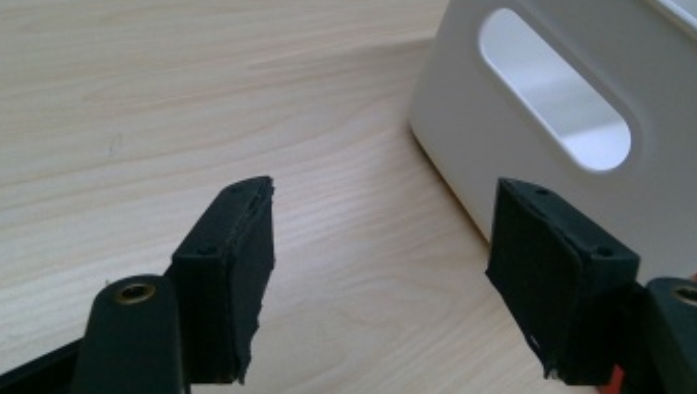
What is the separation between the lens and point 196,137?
9.96 inches

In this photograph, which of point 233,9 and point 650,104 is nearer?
point 650,104

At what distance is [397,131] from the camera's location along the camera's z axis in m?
0.29

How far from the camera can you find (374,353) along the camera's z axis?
0.21m

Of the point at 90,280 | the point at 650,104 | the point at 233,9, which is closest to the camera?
the point at 650,104

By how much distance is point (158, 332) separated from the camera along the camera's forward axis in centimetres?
6.2

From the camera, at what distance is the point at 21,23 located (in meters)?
0.27

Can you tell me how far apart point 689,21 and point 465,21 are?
99 mm

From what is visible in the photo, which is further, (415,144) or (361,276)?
(415,144)

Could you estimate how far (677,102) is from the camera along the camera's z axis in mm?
141

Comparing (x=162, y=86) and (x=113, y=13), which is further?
(x=113, y=13)

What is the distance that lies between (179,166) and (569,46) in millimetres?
192

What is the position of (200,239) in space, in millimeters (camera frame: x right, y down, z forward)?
(-26, 7, 78)

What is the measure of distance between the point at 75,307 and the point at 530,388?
0.677 feet

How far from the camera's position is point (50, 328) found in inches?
7.14

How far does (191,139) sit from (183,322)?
0.19m

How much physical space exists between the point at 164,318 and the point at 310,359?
144mm

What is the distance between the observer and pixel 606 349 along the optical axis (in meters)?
0.07

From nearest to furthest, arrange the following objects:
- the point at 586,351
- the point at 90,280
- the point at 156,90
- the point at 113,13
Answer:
the point at 586,351 → the point at 90,280 → the point at 156,90 → the point at 113,13

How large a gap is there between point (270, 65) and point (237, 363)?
0.25 metres

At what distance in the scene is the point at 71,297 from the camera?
0.19 meters

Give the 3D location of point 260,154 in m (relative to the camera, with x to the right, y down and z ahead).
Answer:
(-0.050, -0.024, 0.256)

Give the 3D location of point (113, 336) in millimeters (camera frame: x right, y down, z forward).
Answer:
(-32, 19, 61)
